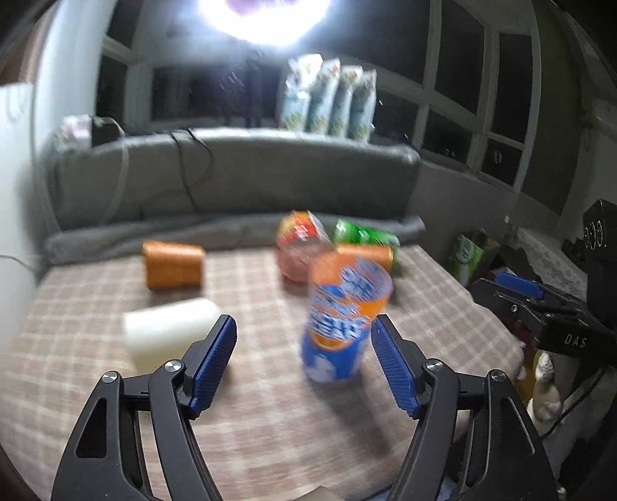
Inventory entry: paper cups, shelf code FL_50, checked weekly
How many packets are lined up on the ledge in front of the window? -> Four packets
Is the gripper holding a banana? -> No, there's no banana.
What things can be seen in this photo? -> Cups, a green can, a checked cloth, packets, cables, a bright lamp, windows and gripper fingers
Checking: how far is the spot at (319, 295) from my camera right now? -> roughly 16.8 cm
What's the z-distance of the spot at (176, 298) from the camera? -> roughly 29.6 cm
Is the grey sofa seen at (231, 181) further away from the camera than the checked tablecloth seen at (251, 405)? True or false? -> true
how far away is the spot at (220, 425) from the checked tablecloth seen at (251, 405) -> roughly 3.8 cm
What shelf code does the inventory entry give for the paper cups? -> The shelf code for the paper cups is FL_50.
